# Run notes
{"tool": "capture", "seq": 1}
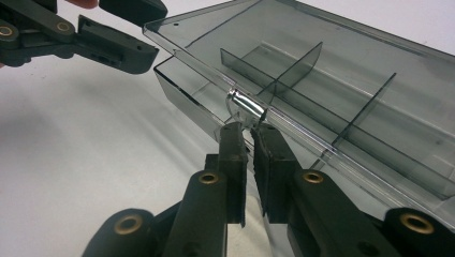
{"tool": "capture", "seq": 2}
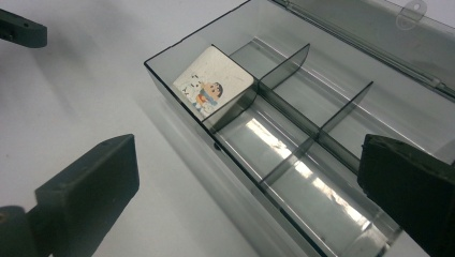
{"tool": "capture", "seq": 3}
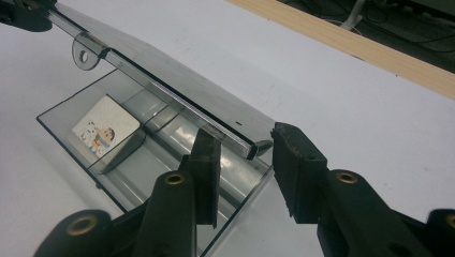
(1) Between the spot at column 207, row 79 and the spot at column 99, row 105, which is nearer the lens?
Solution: The spot at column 99, row 105.
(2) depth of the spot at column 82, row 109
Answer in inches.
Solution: Roughly 9.0 inches.
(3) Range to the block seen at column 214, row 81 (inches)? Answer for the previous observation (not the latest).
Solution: Roughly 7.5 inches.
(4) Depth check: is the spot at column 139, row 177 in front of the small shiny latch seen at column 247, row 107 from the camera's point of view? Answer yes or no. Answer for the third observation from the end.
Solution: No.
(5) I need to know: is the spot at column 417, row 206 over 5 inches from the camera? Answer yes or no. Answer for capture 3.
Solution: Yes.
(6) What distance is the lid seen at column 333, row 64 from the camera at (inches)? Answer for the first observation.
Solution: Roughly 7.9 inches.
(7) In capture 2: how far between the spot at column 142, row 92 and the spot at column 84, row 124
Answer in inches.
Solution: Roughly 2.3 inches.
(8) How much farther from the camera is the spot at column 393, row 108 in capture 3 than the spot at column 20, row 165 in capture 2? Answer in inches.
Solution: 3.3 inches.
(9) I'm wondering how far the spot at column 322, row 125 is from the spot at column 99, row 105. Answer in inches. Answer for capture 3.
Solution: Roughly 9.3 inches.
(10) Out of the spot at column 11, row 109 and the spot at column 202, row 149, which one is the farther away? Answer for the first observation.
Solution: The spot at column 11, row 109.
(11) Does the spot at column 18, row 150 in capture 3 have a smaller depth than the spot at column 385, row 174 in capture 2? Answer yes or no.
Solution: No.
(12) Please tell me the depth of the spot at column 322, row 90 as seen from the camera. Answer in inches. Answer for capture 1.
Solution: Roughly 7.6 inches.
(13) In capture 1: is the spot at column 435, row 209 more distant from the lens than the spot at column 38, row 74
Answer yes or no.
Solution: No.
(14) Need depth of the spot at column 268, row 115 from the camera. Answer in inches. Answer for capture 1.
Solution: Roughly 3.9 inches.
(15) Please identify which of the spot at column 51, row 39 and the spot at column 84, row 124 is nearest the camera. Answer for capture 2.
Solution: The spot at column 84, row 124.
